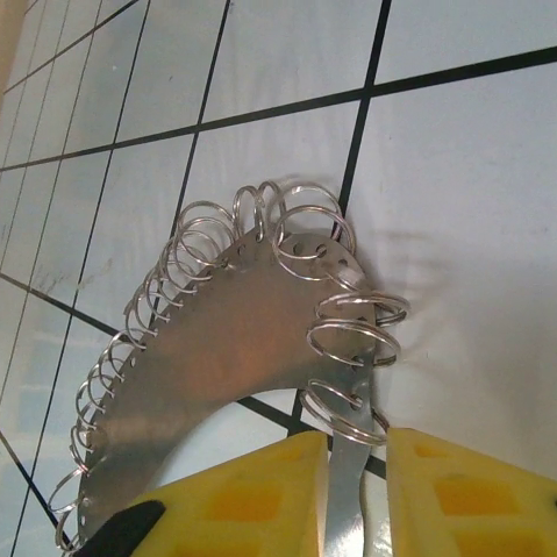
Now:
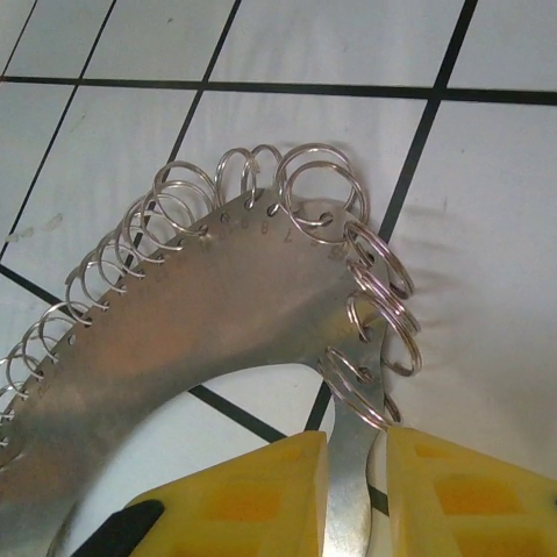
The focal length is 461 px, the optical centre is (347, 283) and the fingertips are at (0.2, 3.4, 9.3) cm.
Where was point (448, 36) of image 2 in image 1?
[372, 37]
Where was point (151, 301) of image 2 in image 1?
[189, 327]
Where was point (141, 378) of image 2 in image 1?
[185, 395]
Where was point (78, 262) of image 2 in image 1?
[131, 295]
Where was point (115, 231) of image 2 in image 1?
[157, 267]
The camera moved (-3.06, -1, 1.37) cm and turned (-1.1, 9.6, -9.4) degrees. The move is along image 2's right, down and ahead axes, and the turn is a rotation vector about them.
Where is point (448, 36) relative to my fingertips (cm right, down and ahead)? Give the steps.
Same point in image 1: (372, 37)
Lens distortion: small
Corrected for the turn = (372, 37) rotated by (1.1, -9.6, 9.4) degrees = (336, 27)
Disparity in x = 336 - 448 = -112 px
Pixels from centre = 336 - 347 = -11 px
Depth = (focal length * move right - pixels from centre * move ahead) / disparity = (461 * (-3.06) - (-11) * 1.37) / (-112) = (-1410.66 - (-15.07)) / (-112) = -1395.59 / (-112) = 12.5 cm
Right of the camera = (x - centre x) * depth / focal length = (448 - 347) * 12.5 / 461 = 2.7 cm
Down from the camera = (y - centre y) * depth / focal length = (36 - 283) * 12.5 / 461 = -6.7 cm
Offset = (right, down, depth) - fingertips = (2.7, -6.7, 12.5) - (0.2, 3.4, 9.3) = (2.5, -10.1, 3.2) cm
Would the fingertips close on that exact spot? no
